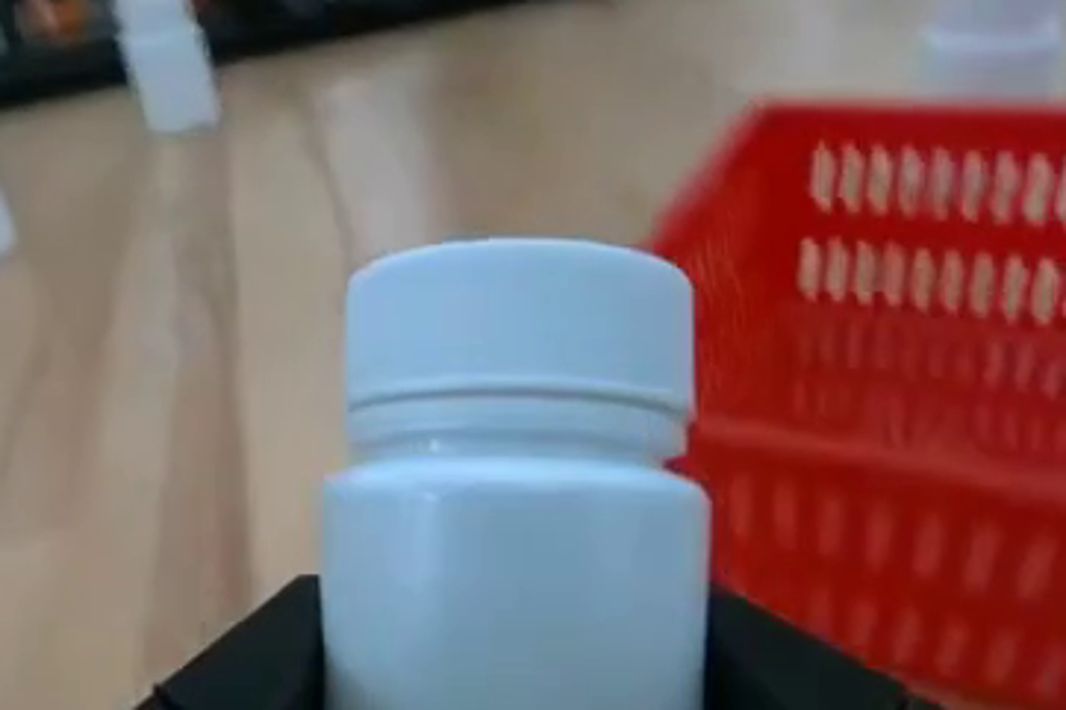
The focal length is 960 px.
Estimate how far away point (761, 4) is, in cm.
55.2
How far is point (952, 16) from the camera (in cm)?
29.2
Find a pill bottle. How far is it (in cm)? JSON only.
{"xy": [516, 623], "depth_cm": 7.9}
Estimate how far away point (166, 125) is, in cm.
51.6
